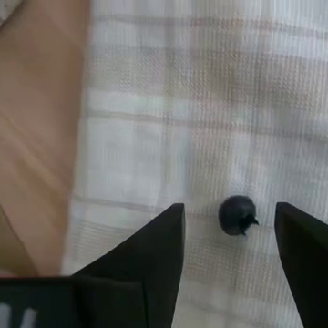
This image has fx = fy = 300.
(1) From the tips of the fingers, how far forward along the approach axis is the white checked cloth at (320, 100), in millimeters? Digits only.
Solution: 19
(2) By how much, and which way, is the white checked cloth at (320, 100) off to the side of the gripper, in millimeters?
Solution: right: 33
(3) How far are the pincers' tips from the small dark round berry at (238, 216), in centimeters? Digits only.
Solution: 0.5
